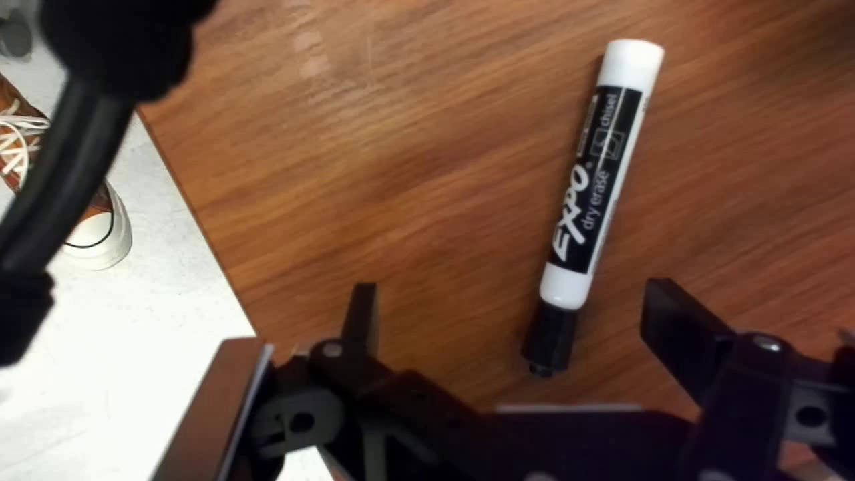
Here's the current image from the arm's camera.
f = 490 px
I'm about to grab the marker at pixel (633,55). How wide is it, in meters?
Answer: 0.018m
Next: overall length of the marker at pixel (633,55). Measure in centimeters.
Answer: 12.6cm
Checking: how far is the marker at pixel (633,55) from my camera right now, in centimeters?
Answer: 16.4cm
